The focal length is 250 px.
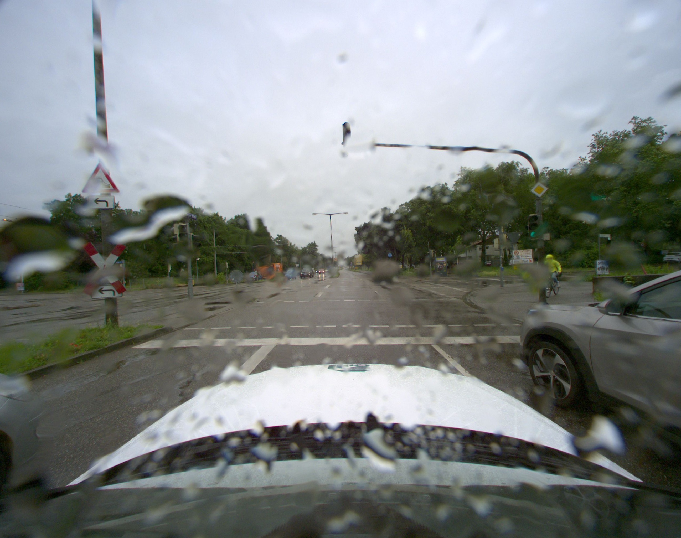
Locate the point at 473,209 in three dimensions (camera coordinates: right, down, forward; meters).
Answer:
(20.83, -9.29, 41.46)

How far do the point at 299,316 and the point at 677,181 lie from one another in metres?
53.0

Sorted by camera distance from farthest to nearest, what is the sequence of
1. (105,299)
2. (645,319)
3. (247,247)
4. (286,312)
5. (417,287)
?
(247,247) → (417,287) → (286,312) → (105,299) → (645,319)

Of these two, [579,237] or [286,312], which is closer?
[286,312]

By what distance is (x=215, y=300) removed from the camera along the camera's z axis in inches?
487

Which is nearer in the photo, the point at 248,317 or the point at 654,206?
the point at 248,317

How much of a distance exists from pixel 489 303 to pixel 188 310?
12063mm

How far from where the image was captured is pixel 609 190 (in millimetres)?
38545

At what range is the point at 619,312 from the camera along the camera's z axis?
206 centimetres

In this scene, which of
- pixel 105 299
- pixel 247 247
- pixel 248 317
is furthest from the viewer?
pixel 247 247

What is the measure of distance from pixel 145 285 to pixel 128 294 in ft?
1.30

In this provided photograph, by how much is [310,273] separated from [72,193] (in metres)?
38.9

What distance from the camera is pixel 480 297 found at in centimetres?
1207

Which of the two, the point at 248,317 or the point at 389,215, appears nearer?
the point at 248,317

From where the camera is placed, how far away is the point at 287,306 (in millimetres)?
10116

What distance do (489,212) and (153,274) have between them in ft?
151

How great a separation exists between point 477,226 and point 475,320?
129 feet

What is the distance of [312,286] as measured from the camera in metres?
20.5

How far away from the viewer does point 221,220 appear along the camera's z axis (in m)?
64.1

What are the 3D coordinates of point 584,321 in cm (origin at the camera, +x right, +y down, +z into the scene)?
(226, 51, 241)

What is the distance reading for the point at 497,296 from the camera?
1172cm

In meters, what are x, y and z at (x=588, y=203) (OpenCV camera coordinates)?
(37.76, -9.82, 39.60)

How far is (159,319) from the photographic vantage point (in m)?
6.70
